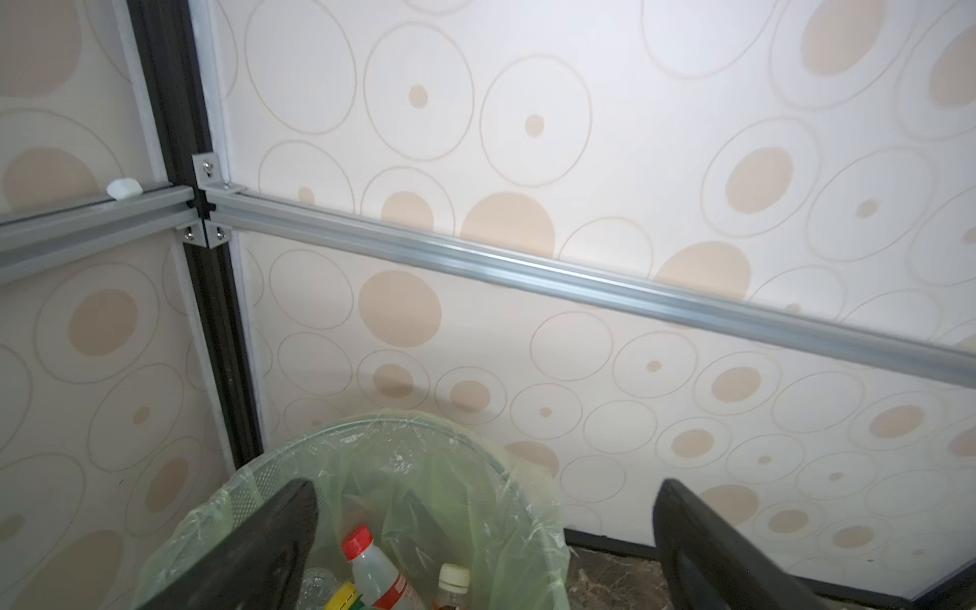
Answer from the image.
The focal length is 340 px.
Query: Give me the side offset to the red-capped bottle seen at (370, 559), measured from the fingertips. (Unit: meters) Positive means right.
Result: -0.120
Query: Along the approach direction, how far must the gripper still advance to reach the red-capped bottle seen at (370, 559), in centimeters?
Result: 15.3
